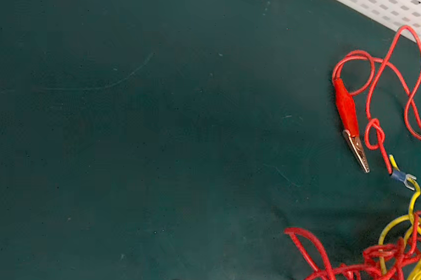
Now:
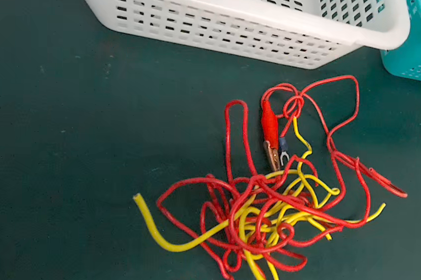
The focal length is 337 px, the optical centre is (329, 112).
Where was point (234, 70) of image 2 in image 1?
[376, 40]
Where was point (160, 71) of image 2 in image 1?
[310, 21]
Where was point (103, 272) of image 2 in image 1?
[228, 199]
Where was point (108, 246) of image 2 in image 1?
[237, 176]
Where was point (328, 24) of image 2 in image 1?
out of view
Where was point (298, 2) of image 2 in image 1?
out of view
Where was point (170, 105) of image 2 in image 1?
[313, 58]
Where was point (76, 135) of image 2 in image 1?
[230, 62]
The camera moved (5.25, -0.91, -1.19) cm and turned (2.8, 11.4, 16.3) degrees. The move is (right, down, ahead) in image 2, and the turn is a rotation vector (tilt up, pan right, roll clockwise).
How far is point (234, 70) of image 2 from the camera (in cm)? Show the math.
Match in image 1: (376, 40)
Lens distortion: small, but non-square pixels can throw off triangulation
Depth: about 30.3 cm
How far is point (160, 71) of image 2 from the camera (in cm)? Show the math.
Match in image 1: (310, 21)
Lens distortion: small, but non-square pixels can throw off triangulation
Depth: about 27.0 cm
